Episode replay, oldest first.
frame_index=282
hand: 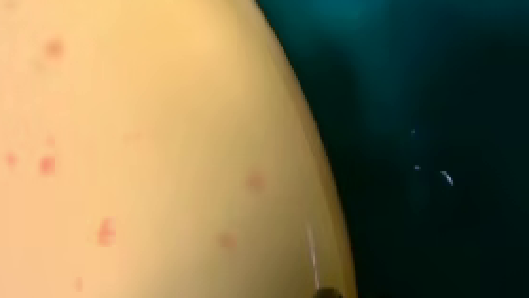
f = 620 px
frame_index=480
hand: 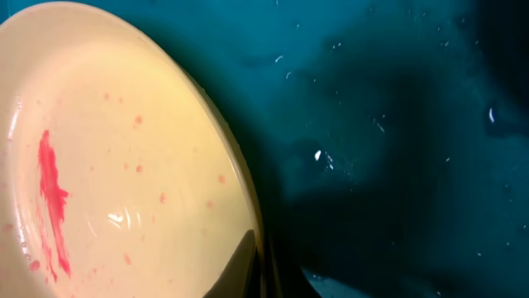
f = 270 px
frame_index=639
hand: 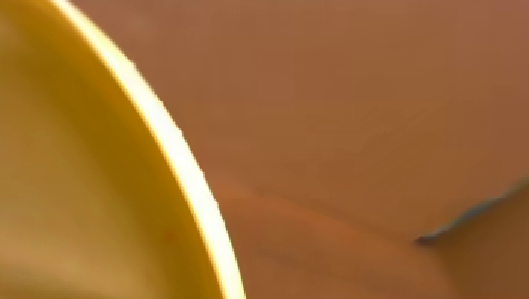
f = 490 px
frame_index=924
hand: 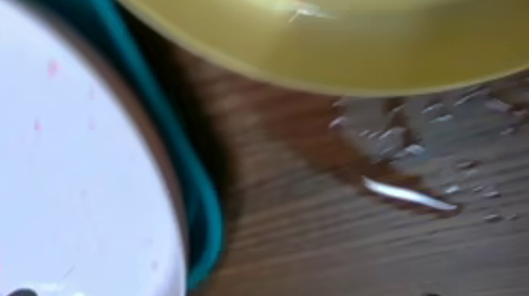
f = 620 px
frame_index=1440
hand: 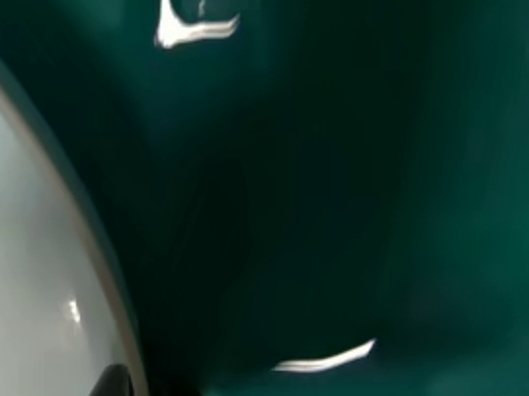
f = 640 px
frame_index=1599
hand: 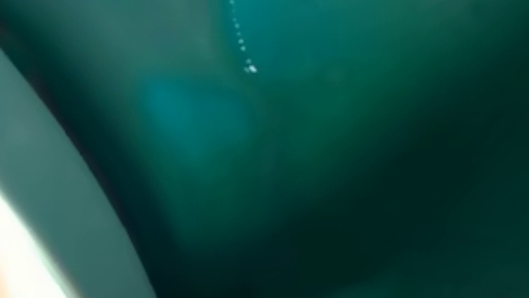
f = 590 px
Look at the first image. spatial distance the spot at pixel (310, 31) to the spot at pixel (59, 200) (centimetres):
5.6
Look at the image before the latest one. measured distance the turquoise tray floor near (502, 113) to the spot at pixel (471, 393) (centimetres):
4.1
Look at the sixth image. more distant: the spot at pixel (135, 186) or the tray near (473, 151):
spot at pixel (135, 186)
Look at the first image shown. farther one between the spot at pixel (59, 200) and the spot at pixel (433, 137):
spot at pixel (59, 200)
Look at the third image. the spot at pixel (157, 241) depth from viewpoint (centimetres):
10.9
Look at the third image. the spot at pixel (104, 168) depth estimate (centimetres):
11.4
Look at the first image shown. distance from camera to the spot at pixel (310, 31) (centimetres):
10.4
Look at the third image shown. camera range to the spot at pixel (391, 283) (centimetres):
77.4
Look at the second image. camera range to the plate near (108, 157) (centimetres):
12.4
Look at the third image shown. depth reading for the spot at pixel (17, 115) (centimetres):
12.2
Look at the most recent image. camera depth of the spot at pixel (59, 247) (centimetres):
7.2
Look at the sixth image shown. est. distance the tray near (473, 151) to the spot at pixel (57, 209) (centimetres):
4.9
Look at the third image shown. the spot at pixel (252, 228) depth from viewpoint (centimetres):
60.8
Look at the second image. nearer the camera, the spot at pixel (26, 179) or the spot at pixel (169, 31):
spot at pixel (169, 31)
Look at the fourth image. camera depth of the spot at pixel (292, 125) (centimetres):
19.9
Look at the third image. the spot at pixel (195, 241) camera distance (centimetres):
10.5
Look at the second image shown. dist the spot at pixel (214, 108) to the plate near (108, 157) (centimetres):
6.0
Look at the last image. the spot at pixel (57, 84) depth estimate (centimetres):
7.9
